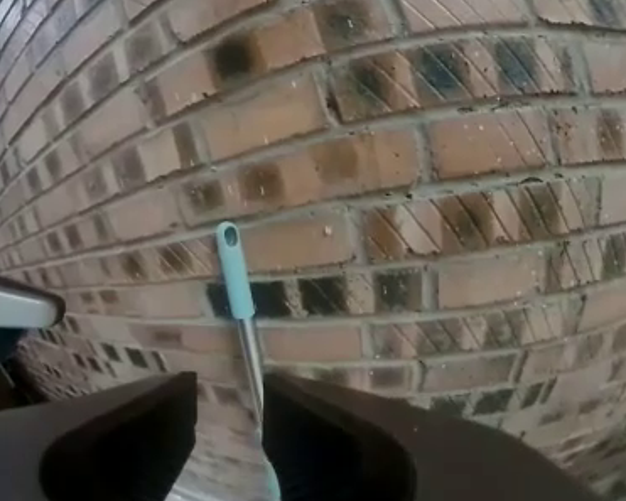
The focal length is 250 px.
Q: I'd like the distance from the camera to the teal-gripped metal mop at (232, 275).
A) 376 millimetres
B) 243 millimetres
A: B)
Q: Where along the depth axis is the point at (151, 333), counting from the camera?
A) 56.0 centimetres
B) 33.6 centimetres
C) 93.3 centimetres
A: B)
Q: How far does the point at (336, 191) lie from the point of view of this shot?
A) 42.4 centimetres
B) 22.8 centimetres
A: B)
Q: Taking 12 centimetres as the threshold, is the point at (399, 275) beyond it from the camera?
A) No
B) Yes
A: B)
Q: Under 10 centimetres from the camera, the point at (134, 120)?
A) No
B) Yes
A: A)
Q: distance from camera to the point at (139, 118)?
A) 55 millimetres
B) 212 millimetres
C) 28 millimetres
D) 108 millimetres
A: B)
